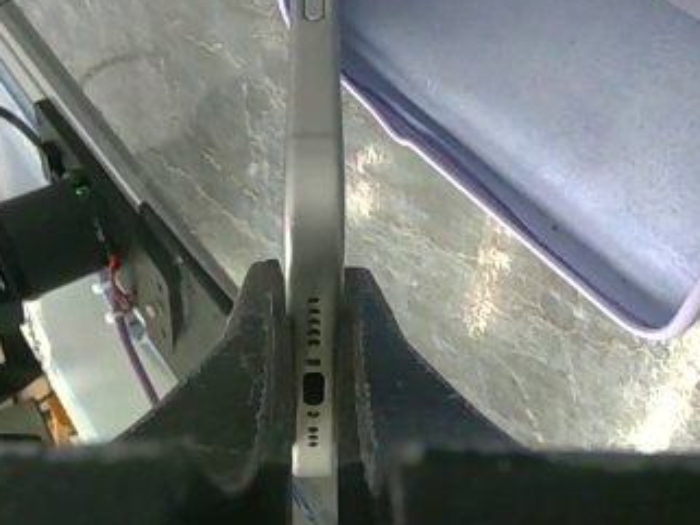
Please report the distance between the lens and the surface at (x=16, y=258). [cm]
In camera coordinates, the surface at (x=16, y=258) has a depth of 49.1 cm.
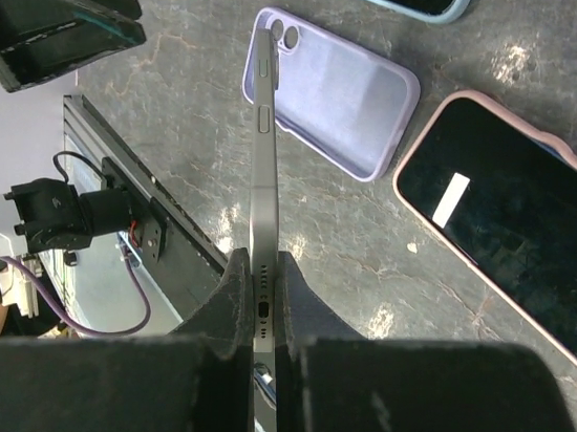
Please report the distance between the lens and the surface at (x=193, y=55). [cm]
In camera coordinates, the surface at (x=193, y=55) has a depth of 40.6 cm.
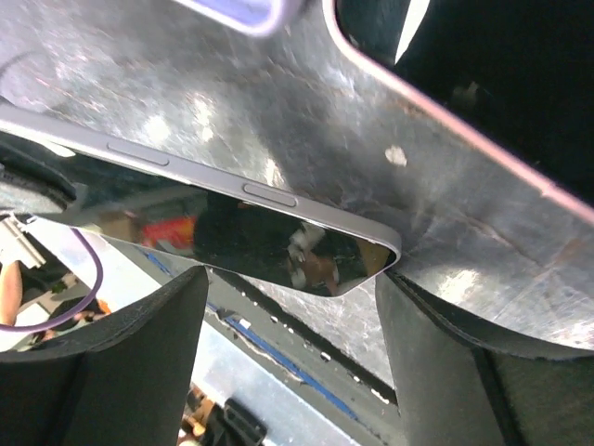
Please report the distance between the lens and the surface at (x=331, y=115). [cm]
In camera coordinates, the surface at (x=331, y=115) has a depth of 11.8 cm.
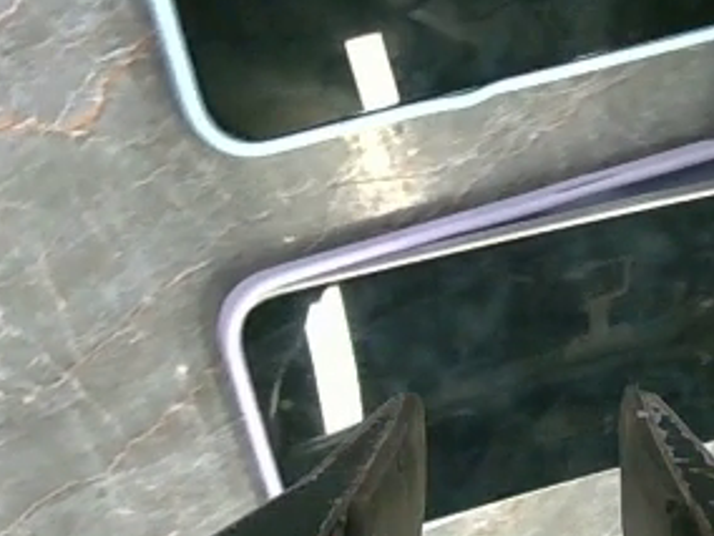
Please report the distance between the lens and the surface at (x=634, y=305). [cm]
In camera coordinates, the surface at (x=634, y=305) has a depth of 24.6 cm.
